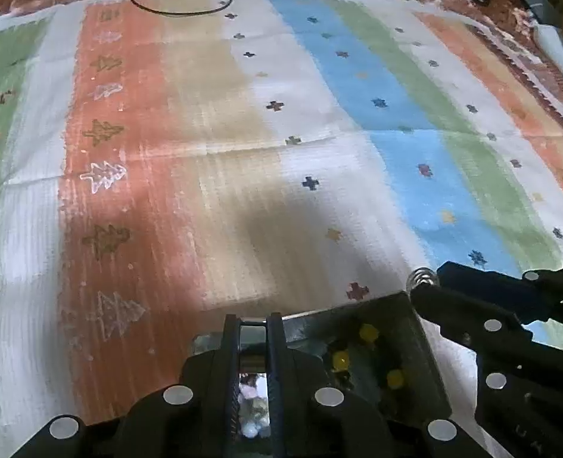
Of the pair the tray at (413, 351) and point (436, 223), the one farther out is point (436, 223).
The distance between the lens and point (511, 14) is 823 mm.
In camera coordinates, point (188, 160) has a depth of 336 mm.
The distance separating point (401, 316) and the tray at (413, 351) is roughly 25 mm.
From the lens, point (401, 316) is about 231 mm away.
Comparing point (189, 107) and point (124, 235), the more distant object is point (189, 107).
